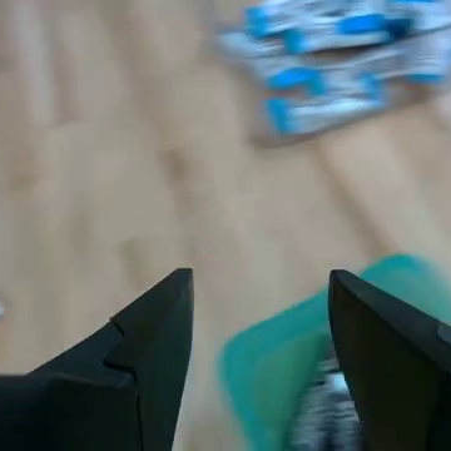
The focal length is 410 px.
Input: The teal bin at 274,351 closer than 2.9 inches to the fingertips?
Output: no
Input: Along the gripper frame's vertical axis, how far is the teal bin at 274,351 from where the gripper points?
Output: down by 4.5 inches
